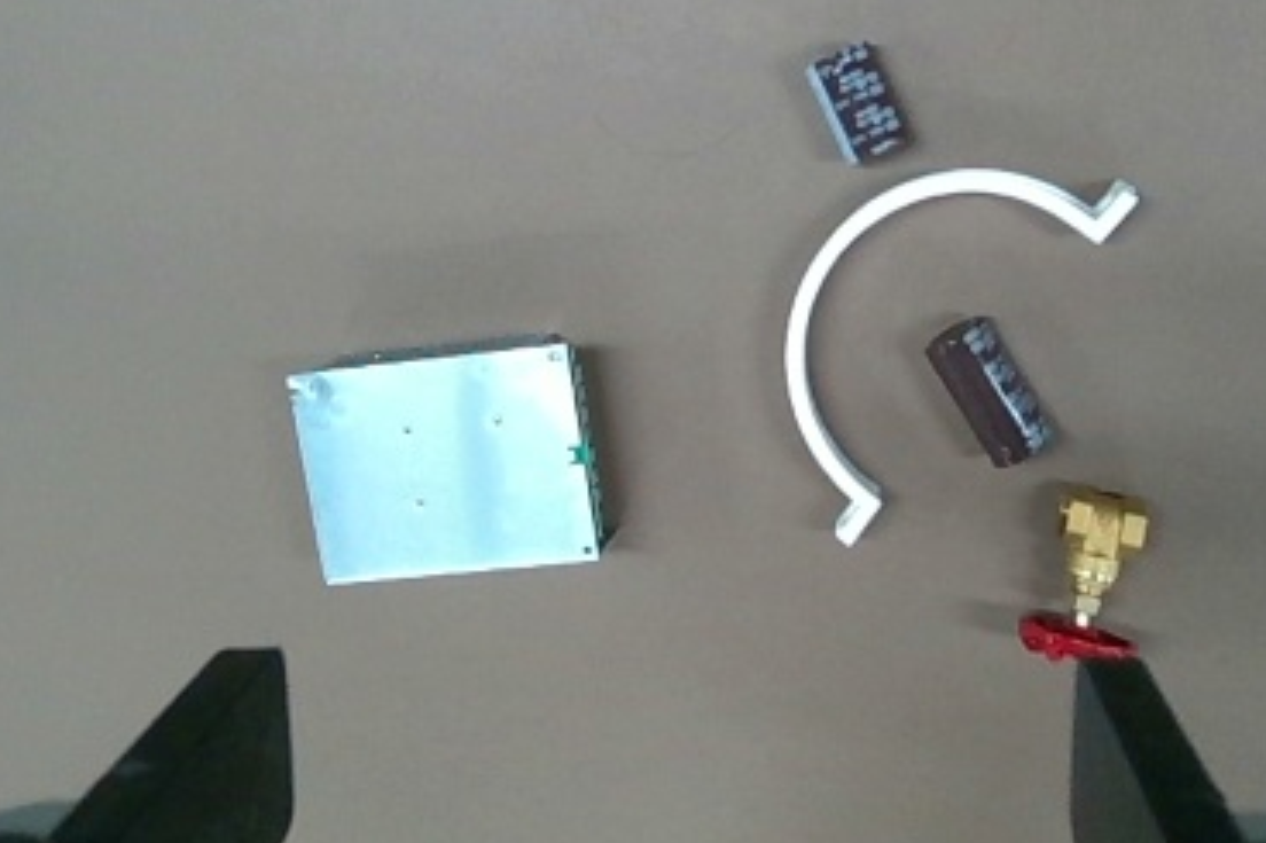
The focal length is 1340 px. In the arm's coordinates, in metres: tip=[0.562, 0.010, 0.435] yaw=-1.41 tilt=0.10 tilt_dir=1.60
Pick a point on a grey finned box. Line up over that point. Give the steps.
Grey finned box: pixel (445, 452)
Going straight down, the gripper lands at: (841, 287)
Error right in the picture ≈ -0.175 m
Error up in the picture ≈ -0.068 m
Picture right, in the arm's axes = (cos(yaw), sin(yaw)) = (cos(-1.41), sin(-1.41)) = (0.160, -0.987)
Picture up, in the arm's axes = (-sin(yaw), cos(yaw)) = (0.987, 0.160)
Move = error right × picture right + error up × picture up = -0.175 × (0.160, -0.987) + (-0.068) × (0.987, 0.160) = (-0.095, 0.162) m
New position = tip + move = (0.562, 0.010) + (-0.095, 0.162) = (0.467, 0.172) m
Length of the move = √((-0.095)² + 0.162²) = 0.188 m
Lined up before moving (within 0.02 m)? 0.188 ≥ 0.02, so no
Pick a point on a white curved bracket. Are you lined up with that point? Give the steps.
White curved bracket: pixel (1102, 218)
Going straight down, the gripper lands at: (841, 287)
Error right in the picture ≈ 0.112 m
Error up in the picture ≈ 0.031 m
Picture right, in the arm's axes = (cos(yaw), sin(yaw)) = (cos(-1.41), sin(-1.41)) = (0.160, -0.987)
Picture up, in the arm's axes = (-sin(yaw), cos(yaw)) = (0.987, 0.160)
Move = error right × picture right + error up × picture up = 0.112 × (0.160, -0.987) + 0.031 × (0.987, 0.160) = (0.049, -0.106) m
New position = tip + move = (0.562, 0.010) + (0.049, -0.106) = (0.611, -0.096) m
Length of the move = √(0.049² + (-0.106)²) = 0.117 m
Lined up (within 0.02 m)? 0.117 ≥ 0.02, so no
